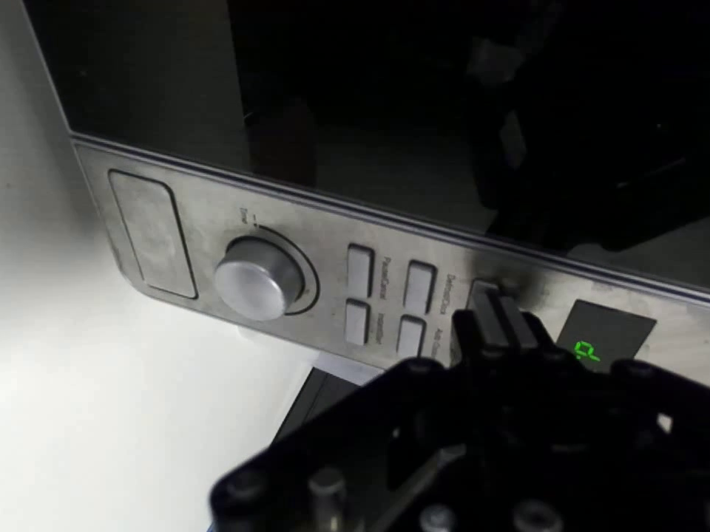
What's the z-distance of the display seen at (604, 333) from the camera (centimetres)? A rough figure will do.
17
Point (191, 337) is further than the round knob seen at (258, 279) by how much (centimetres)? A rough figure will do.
18
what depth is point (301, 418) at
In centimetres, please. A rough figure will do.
62
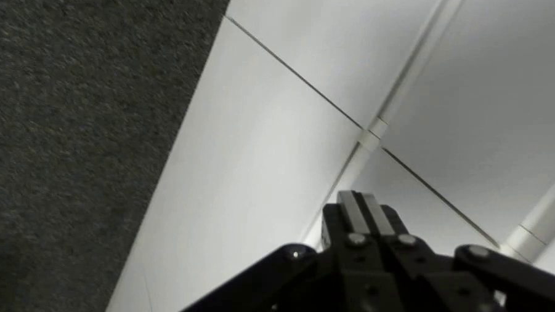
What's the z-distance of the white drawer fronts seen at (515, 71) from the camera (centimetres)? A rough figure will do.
37
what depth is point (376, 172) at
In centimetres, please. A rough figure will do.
49
